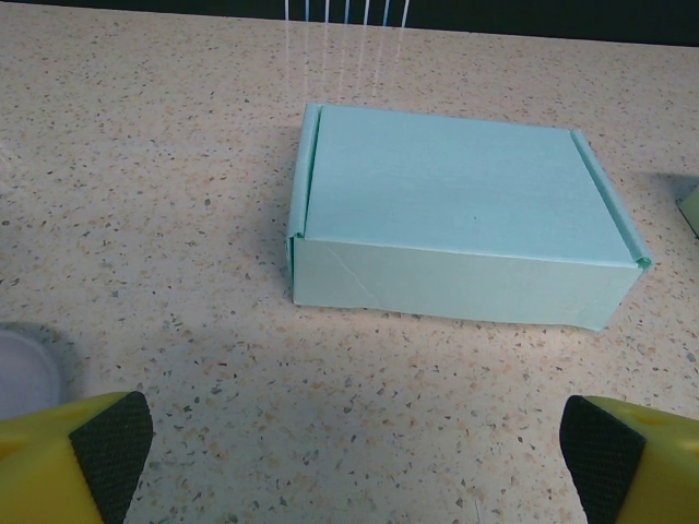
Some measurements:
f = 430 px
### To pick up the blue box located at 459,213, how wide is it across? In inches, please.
6.0 in

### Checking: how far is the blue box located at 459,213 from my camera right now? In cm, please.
18.5 cm

